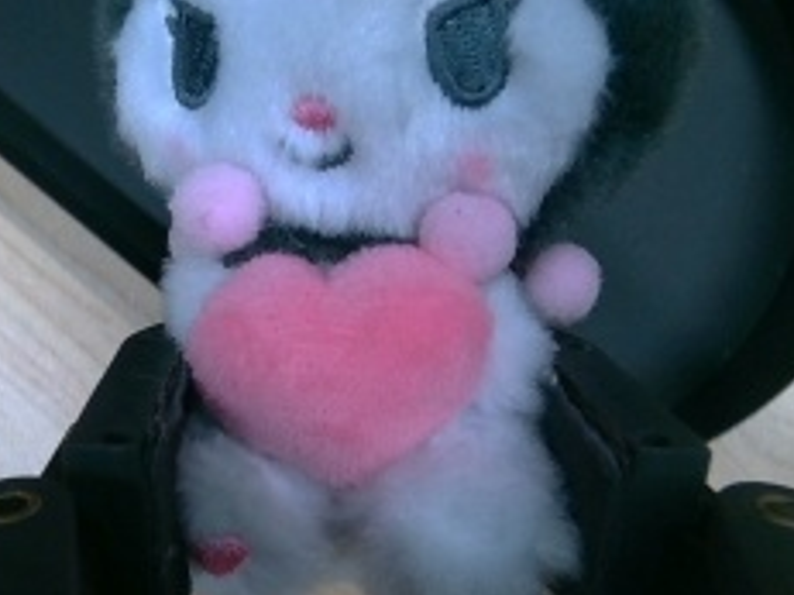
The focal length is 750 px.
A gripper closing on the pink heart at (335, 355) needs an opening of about 0.02 m.
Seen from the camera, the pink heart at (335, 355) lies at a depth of 0.06 m.
